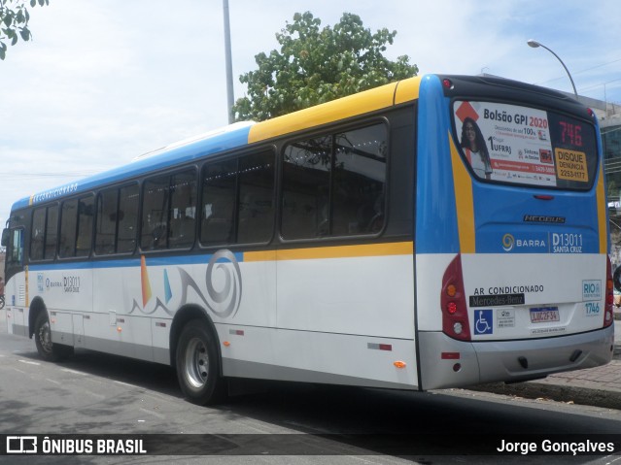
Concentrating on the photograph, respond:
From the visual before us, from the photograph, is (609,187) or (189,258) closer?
(189,258)

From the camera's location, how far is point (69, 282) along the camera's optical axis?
12732 millimetres

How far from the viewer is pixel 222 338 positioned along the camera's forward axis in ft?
28.9

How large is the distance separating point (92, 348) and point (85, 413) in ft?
10.6

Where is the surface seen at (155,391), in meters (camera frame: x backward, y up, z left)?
(-10.43, -2.17, 2.11)

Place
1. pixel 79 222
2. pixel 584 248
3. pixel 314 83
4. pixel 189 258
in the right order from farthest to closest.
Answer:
pixel 314 83 > pixel 79 222 > pixel 189 258 > pixel 584 248

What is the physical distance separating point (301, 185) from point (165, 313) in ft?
10.5

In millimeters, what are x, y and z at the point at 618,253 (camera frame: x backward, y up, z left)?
(-38604, -1078, -15541)

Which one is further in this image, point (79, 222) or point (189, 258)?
point (79, 222)

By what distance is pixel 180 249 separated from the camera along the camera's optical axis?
31.9ft

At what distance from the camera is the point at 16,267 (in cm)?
1493

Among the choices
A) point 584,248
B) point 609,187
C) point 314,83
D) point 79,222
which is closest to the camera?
point 584,248

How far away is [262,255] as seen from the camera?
8.18 metres

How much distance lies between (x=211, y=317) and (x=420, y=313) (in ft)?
11.2

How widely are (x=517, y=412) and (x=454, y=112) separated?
3.87 meters

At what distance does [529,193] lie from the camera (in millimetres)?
6939

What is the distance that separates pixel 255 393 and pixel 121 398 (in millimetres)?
1718

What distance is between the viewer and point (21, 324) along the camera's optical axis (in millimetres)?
14715

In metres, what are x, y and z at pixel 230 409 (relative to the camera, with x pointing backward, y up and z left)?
(-9.11, -2.11, 0.95)

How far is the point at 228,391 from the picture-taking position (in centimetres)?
909

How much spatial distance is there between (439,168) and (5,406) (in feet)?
20.4

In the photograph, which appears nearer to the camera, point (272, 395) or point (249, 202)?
point (249, 202)

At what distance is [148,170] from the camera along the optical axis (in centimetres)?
1061
